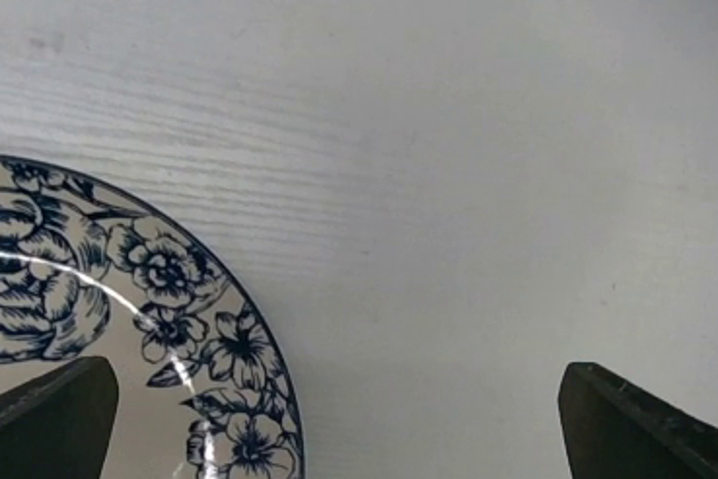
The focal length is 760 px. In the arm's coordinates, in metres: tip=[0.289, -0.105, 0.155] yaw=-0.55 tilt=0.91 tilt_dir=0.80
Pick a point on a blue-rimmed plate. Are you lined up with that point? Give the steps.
Blue-rimmed plate: at (6, 279)
Spot straight below the gripper: (257, 336)
Offset right in the image: about -0.083 m
Offset up in the image: about 0.018 m
Image right, in the arm's axes = (cos(yaw), sin(yaw)) = (cos(-0.55), sin(-0.55)) = (0.853, -0.523)
Image up, in the arm's axes = (-sin(yaw), cos(yaw)) = (0.523, 0.853)
Move = offset right * image right + offset up * image up = -0.083 * (0.853, -0.523) + 0.018 * (0.523, 0.853) = (-0.061, 0.059) m
Target = tip + move = (0.289, -0.105) + (-0.061, 0.059) = (0.228, -0.046) m
Distance to move = sqrt((-0.061)^2 + 0.059^2) = 0.085 m
Lined up (within 0.02 m)? 0.085 >= 0.02, so no
